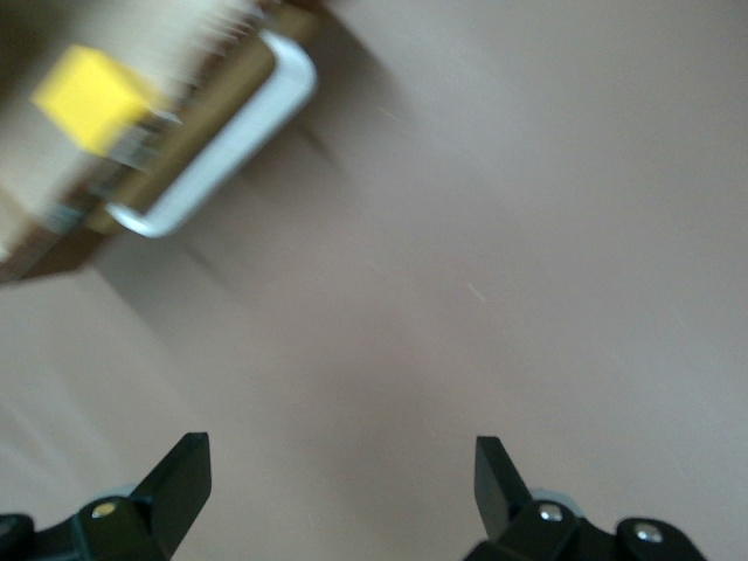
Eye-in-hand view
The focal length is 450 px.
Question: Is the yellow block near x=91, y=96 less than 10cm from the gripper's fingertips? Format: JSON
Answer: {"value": false}

